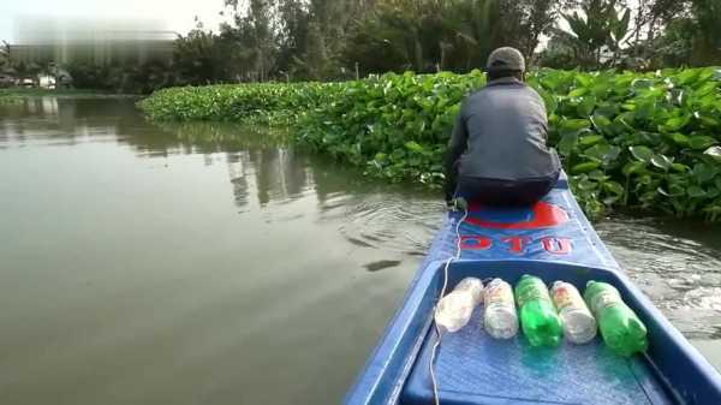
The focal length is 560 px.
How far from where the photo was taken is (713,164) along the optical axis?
475 cm

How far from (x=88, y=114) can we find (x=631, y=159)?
21.7 metres

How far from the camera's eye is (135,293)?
11.4 ft

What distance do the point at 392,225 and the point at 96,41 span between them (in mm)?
13154

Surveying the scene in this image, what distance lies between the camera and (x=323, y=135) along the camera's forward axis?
376 inches

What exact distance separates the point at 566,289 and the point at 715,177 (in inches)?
139

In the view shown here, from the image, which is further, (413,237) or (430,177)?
(430,177)

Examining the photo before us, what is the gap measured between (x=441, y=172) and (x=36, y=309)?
4.30 m

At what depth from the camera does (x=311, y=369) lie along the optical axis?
2.59m

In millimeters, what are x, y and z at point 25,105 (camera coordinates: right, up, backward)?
(-17694, 5146, -29797)

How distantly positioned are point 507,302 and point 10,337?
8.46 feet

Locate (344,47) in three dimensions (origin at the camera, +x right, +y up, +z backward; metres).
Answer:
(-0.73, 7.02, -25.52)

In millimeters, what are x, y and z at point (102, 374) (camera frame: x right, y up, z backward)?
(-1193, -795, -2607)

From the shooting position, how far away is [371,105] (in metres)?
8.41

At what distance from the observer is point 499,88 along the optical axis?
3.50m

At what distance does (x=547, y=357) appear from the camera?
6.03 ft

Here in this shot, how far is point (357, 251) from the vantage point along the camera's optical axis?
4.15 metres

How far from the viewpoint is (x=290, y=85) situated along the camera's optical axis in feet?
61.7

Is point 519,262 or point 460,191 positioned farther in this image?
point 460,191

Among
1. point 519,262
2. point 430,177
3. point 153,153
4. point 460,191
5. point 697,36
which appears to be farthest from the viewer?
point 697,36

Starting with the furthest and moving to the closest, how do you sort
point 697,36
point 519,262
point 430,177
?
point 697,36 > point 430,177 > point 519,262

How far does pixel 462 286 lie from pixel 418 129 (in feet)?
16.3

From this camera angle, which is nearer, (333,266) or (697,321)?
(697,321)
